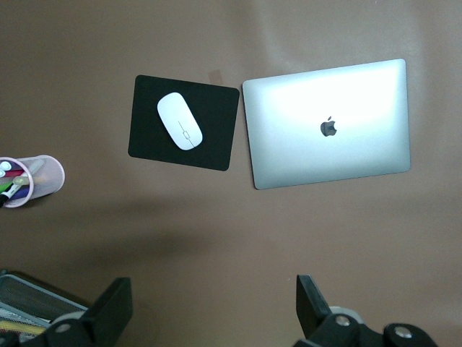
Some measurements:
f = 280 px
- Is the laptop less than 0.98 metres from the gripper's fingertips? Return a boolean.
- true
